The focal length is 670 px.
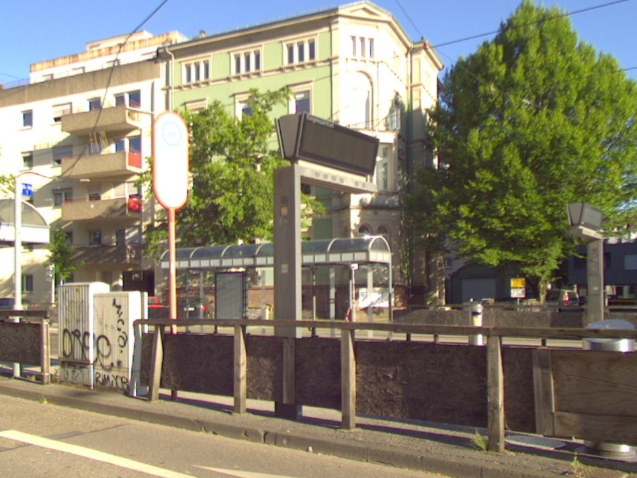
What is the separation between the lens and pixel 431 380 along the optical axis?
6.02 meters

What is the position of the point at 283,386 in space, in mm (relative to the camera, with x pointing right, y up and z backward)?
(-382, -1510, -6990)

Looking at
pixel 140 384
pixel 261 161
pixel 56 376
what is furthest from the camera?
pixel 261 161

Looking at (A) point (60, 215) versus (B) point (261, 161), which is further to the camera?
(A) point (60, 215)

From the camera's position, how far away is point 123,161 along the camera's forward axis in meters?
39.7

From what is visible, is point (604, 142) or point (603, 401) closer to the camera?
point (603, 401)

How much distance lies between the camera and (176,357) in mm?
7980

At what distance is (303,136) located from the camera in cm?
731

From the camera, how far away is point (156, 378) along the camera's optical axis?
8007mm

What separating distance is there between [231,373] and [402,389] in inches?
83.8

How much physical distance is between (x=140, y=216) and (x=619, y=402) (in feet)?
125

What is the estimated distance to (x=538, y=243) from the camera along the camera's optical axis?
1408 inches

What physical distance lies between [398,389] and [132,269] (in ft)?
120

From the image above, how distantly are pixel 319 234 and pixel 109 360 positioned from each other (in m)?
28.0

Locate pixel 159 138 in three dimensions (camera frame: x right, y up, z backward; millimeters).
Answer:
(-1964, 1205, -8173)

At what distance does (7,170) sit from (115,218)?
11490 millimetres

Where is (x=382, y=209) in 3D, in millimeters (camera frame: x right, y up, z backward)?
(3214, 1442, -35445)

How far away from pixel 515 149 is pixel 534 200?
7.46 feet

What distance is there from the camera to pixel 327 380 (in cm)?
662

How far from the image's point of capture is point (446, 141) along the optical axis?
34.0 m

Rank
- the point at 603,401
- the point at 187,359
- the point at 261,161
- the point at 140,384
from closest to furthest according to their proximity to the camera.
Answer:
the point at 603,401
the point at 187,359
the point at 140,384
the point at 261,161

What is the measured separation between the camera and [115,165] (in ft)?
130

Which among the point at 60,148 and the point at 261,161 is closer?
the point at 261,161
